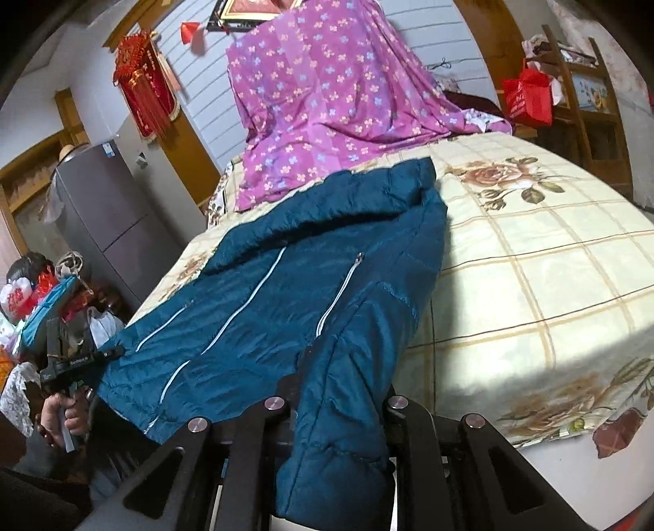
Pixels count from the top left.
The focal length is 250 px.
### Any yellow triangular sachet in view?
No.

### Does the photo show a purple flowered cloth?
Yes.

